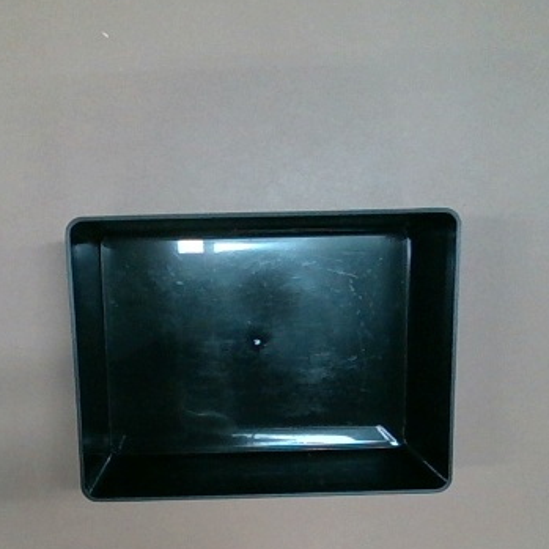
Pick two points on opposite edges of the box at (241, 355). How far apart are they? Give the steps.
Real size ≈ 32.9 cm
Edges: (76, 359), (451, 350)
Size in pixels = √((451 − 76)² + (359 − 350)²) = 375 px
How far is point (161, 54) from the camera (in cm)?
56.8
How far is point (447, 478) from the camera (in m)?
0.523
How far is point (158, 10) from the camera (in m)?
0.562
